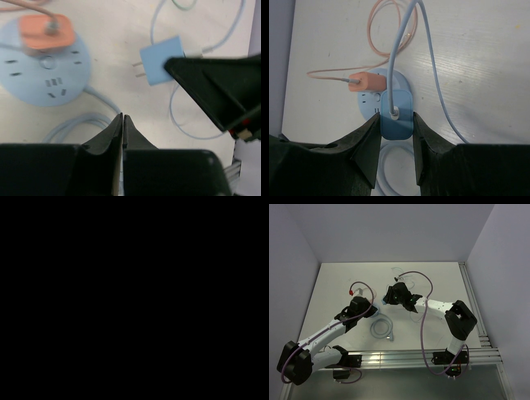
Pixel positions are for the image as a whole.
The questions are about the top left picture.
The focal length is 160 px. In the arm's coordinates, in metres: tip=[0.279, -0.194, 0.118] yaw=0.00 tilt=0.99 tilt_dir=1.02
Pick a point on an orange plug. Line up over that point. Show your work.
Orange plug: at (47, 30)
Spot straight below the gripper: (79, 105)
Gap right in the image ~ -0.056 m
Gap up in the image ~ 0.077 m
Image right, in the arm's axes = (cos(yaw), sin(yaw)) = (cos(0.00), sin(0.00)) = (1.000, 0.000)
Image up, in the arm's axes = (-sin(yaw), cos(yaw)) = (0.000, 1.000)
Move = gap right * image right + gap up * image up = -0.056 * (1.000, 0.000) + 0.077 * (0.000, 1.000) = (-0.056, 0.077) m
New position = tip + move = (0.279, -0.194) + (-0.056, 0.077) = (0.223, -0.117) m
Distance to move = sqrt((-0.056)**2 + 0.077**2) = 0.095 m
Lined up to begin with (within 0.02 m)? 0.095 >= 0.02, so no
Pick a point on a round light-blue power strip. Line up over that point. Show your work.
Round light-blue power strip: at (45, 78)
Spot straight below the gripper: (79, 105)
Gap right in the image ~ -0.050 m
Gap up in the image ~ 0.038 m
Image right, in the arm's axes = (cos(yaw), sin(yaw)) = (cos(0.00), sin(0.00)) = (1.000, 0.000)
Image up, in the arm's axes = (-sin(yaw), cos(yaw)) = (0.000, 1.000)
Move = gap right * image right + gap up * image up = -0.050 * (1.000, 0.000) + 0.038 * (0.000, 1.000) = (-0.050, 0.038) m
New position = tip + move = (0.279, -0.194) + (-0.050, 0.038) = (0.229, -0.156) m
Distance to move = sqrt((-0.050)**2 + 0.038**2) = 0.063 m
Lined up to begin with (within 0.02 m)? 0.063 >= 0.02, so no
